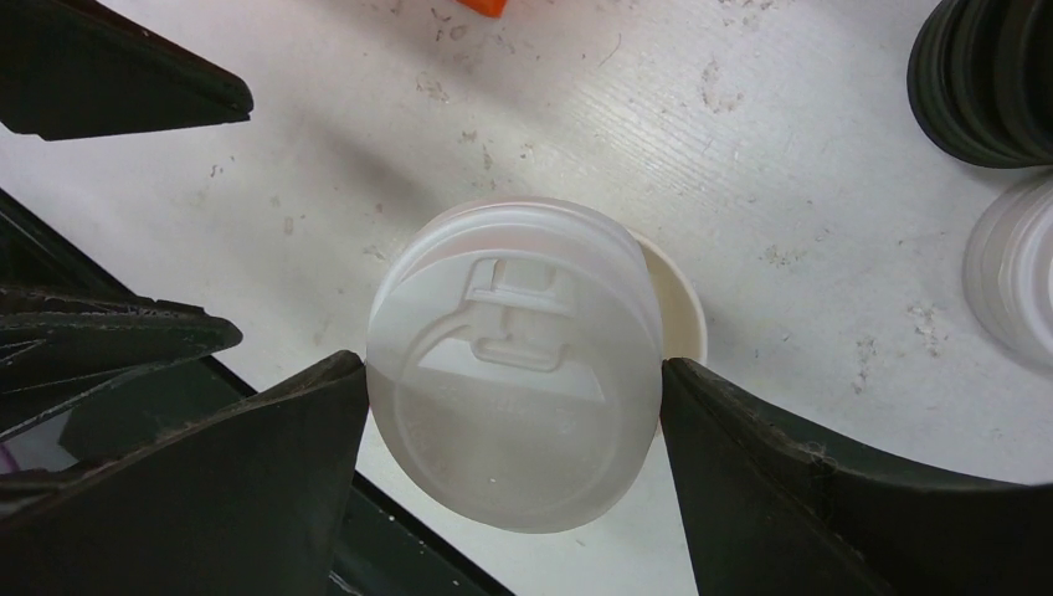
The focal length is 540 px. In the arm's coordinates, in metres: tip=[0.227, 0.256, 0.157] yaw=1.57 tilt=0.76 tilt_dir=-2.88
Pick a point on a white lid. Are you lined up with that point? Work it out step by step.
White lid: pixel (513, 344)
Where the gripper would land if lowered straight down: (511, 363)
Offset right in the image ≈ 0.006 m
Offset up in the image ≈ 0.010 m
Image right, in the arm's axes = (cos(yaw), sin(yaw)) = (cos(1.57), sin(1.57)) = (0.001, 1.000)
Image up, in the arm's axes = (-sin(yaw), cos(yaw)) = (-1.000, 0.001)
Move = offset right × image right + offset up × image up = 0.006 × (0.001, 1.000) + 0.010 × (-1.000, 0.001) = (-0.010, 0.006) m
New position = tip + move = (0.227, 0.256) + (-0.010, 0.006) = (0.217, 0.262) m
Distance to move = √((-0.010)² + 0.006²) = 0.012 m
Lined up (within 0.02 m)? 0.012 < 0.02, so yes
